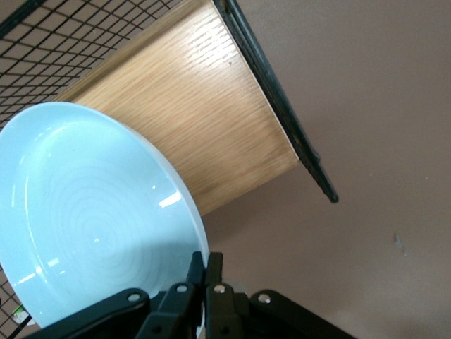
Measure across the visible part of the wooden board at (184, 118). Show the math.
Real span ≈ 14.9 cm
Endpoints: (129, 44), (241, 193)
Span in the image = √((241 - 129)² + (193 - 44)²) = 186 px
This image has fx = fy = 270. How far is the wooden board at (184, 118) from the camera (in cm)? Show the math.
Depth = focal length · real span / span in the image = 270 · 14.9 / 186 = 21.6 cm
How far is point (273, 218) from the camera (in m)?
0.421
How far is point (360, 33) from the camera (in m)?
0.337
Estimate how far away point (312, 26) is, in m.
0.339
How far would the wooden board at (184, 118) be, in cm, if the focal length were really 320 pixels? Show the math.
Depth = focal length · real span / span in the image = 320 · 14.9 / 186 = 25.6 cm
